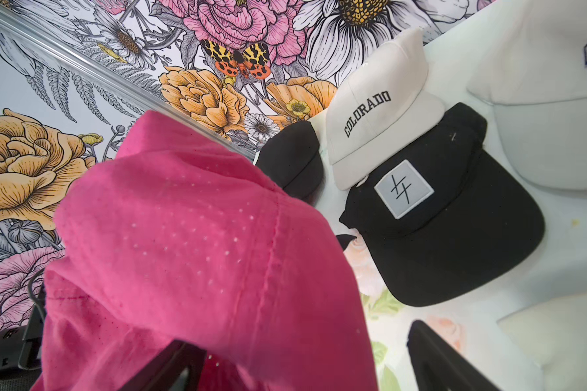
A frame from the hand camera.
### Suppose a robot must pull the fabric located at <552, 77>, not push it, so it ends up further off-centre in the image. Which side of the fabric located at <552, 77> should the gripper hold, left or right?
right

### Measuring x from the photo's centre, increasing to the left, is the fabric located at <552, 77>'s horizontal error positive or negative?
negative

